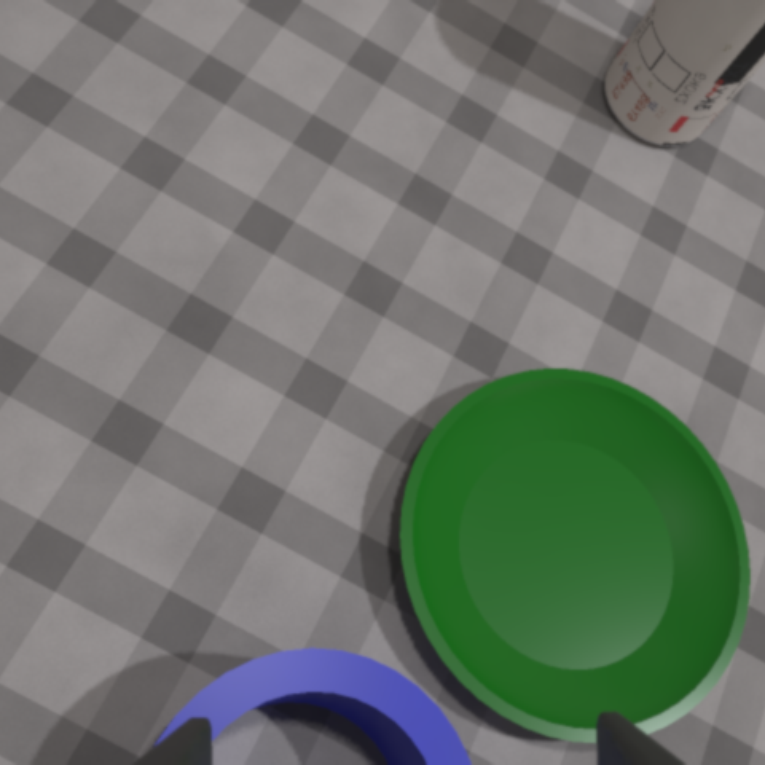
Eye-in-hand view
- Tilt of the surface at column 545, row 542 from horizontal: 0 deg
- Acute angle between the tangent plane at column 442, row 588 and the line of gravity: 60 deg
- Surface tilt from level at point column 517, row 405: 32 deg
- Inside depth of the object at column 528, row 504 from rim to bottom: 13 millimetres
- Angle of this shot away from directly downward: 25 deg
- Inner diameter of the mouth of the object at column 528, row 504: 129 millimetres
